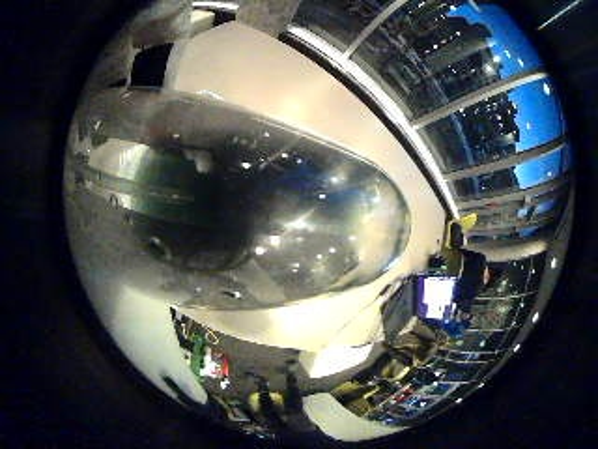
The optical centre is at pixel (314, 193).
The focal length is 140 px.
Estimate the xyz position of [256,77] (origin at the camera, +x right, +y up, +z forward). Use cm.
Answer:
(-20.1, 36.4, 36.4)

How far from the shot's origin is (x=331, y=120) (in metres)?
0.481

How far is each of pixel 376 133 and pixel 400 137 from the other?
138.3cm

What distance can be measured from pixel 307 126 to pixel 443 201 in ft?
9.422

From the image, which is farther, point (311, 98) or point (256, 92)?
point (311, 98)

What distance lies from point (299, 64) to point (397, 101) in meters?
1.736

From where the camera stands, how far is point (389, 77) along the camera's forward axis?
1.802 m

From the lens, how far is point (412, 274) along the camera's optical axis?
1.820 ft

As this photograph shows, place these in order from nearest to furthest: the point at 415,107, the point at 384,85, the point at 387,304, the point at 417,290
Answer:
the point at 387,304 → the point at 417,290 → the point at 384,85 → the point at 415,107

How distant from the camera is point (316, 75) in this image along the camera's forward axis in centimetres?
49.1

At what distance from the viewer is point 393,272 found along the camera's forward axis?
49.8cm

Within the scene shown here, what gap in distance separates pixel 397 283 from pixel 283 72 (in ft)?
3.241

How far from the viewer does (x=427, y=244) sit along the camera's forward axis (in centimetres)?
67.6

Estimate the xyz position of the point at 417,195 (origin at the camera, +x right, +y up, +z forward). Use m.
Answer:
(0.563, -0.041, 0.691)

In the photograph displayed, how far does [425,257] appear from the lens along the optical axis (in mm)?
650

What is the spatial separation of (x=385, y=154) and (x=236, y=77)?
2.173 feet

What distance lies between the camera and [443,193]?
6.108 ft

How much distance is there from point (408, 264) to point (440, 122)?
3.621 metres

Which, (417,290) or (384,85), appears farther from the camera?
(384,85)

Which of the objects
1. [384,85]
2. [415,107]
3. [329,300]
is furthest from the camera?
[415,107]

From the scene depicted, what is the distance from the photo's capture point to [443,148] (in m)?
2.271

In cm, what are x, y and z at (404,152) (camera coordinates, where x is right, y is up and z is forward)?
(49.0, 20.2, 70.6)

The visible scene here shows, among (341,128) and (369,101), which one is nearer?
(341,128)
